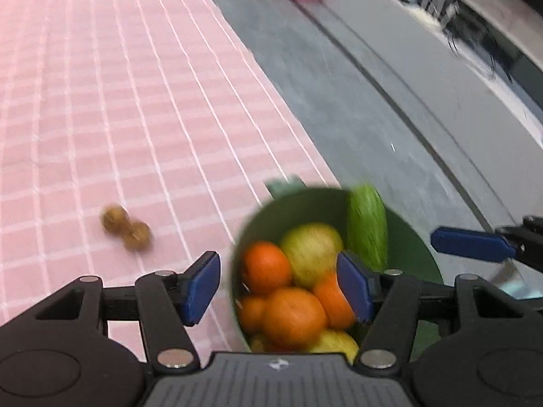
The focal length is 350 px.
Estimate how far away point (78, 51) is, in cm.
44.7
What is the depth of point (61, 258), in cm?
26.6
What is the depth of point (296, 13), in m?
1.759
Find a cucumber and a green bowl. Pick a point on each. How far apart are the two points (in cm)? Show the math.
Cucumber: pixel (367, 214), depth ≈ 28.6 cm
Green bowl: pixel (298, 204), depth ≈ 30.6 cm
Gap in the image plane ≈ 5.9 cm
Depth gap = 30.6 - 28.6 = 2.0 cm
Straight-line distance = √(gap in the image plane² + depth gap²) = √(5.9² + 2.0²) = 6.2 cm
